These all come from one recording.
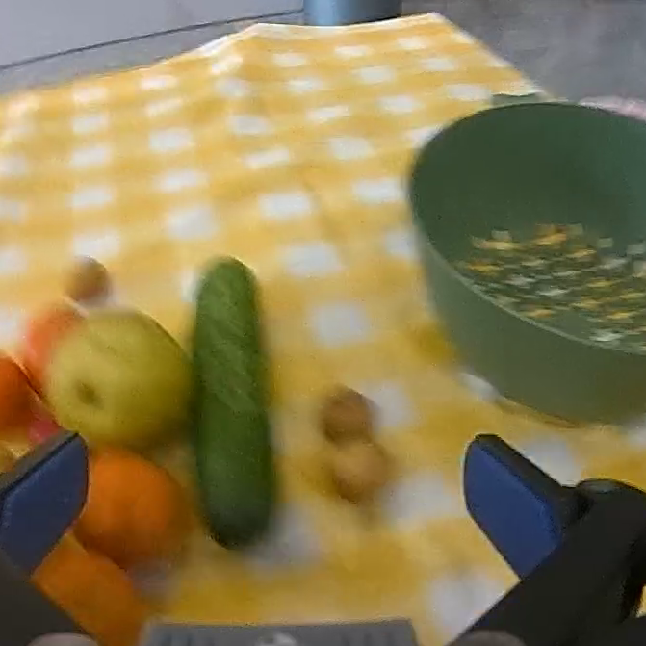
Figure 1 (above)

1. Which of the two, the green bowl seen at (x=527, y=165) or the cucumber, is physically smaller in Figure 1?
the cucumber
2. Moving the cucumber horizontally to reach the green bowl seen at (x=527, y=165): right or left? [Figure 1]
right
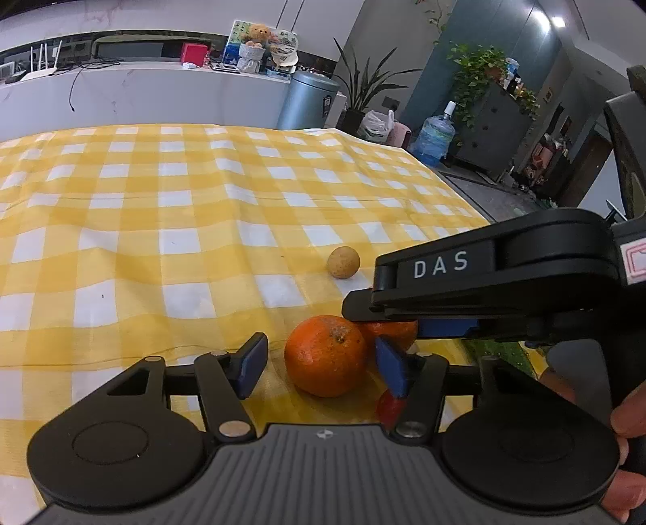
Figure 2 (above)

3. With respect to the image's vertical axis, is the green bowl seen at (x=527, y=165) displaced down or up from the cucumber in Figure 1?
up
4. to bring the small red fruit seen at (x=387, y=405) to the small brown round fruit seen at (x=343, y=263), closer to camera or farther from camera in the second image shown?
farther
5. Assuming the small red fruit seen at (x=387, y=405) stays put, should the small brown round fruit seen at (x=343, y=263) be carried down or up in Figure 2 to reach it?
down
